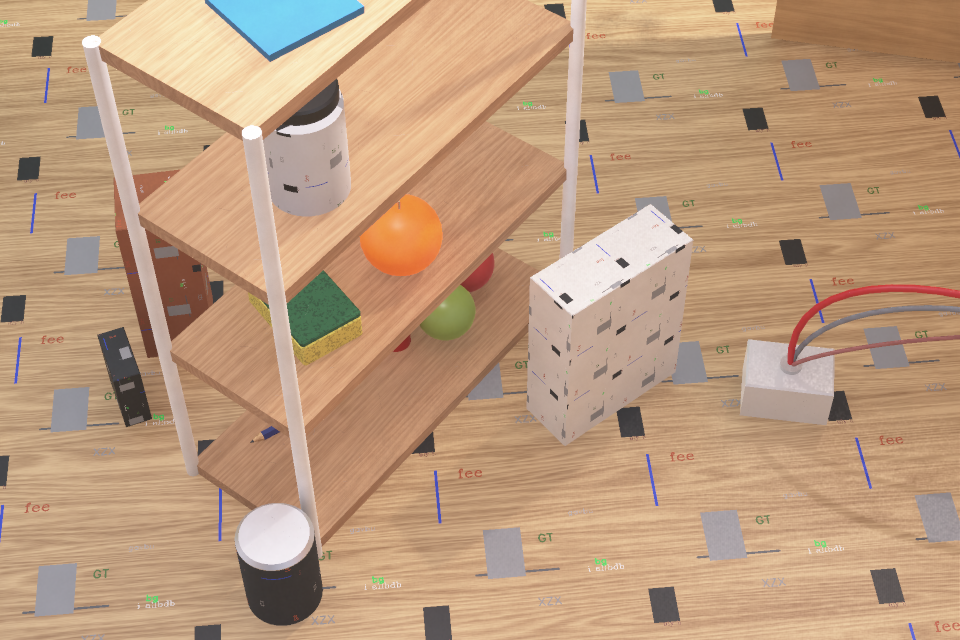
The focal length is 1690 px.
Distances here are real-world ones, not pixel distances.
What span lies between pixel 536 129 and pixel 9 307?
2.160 feet

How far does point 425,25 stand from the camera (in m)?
1.597

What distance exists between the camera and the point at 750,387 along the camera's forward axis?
1.748m

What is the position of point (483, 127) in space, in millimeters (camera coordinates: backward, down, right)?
(-1778, -202, 4)

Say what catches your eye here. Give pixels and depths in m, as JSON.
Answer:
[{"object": "can", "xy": [279, 563], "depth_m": 1.548}, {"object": "box", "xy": [124, 376], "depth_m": 1.725}]

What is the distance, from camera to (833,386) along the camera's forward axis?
5.727 feet

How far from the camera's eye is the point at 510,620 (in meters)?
1.633

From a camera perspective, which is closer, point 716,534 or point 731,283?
point 716,534

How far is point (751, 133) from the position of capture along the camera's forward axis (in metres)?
2.061

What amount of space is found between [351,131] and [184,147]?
598mm

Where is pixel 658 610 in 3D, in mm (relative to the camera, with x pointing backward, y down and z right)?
(-1639, 282, 173)

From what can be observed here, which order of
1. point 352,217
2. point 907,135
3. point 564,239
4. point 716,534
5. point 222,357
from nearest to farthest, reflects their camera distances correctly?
point 352,217, point 222,357, point 716,534, point 564,239, point 907,135

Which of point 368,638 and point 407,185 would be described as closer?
point 407,185

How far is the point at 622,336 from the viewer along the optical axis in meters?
1.693

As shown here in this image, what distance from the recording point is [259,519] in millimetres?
1578

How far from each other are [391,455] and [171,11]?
58.3 cm

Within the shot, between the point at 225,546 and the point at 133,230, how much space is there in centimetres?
38.5

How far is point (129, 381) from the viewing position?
5.679ft
